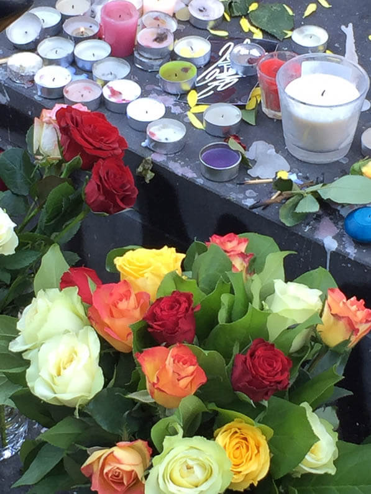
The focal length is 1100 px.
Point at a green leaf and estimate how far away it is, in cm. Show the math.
Pixel: (288, 435)
Opposite edges: (286, 399), (289, 471)
Size in pixels = √((289 - 286)² + (471 - 399)²) = 72 px
True size ≈ 4.9 cm
Depth = focal length · true size / size in pixels = 1100 · 4.9 / 72 = 74.9 cm
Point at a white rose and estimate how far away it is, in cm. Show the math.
Pixel: (66, 368)
Opposite edges: (37, 396), (99, 339)
Size in pixels = √((99 - 37)² + (396 - 339)²) = 84 px
True size ≈ 5.6 cm
Depth = focal length · true size / size in pixels = 1100 · 5.6 / 84 = 73.3 cm
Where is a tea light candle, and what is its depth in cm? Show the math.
Pixel: (222, 119)
Opposite edges: (203, 121), (242, 117)
Size in pixels = √((242 - 203)² + (121 - 117)²) = 39 px
True size ≈ 3.8 cm
Depth = focal length · true size / size in pixels = 1100 · 3.8 / 39 = 107.2 cm
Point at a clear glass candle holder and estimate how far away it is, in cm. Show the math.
Pixel: (320, 105)
Opposite edges: (316, 162), (325, 53)
Size in pixels = √((325 - 316)² + (162 - 53)²) = 109 px
True size ≈ 10.3 cm
Depth = focal length · true size / size in pixels = 1100 · 10.3 / 109 = 103.9 cm
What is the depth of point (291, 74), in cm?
105.1
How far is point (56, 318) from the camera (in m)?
0.77
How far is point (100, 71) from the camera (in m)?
1.12
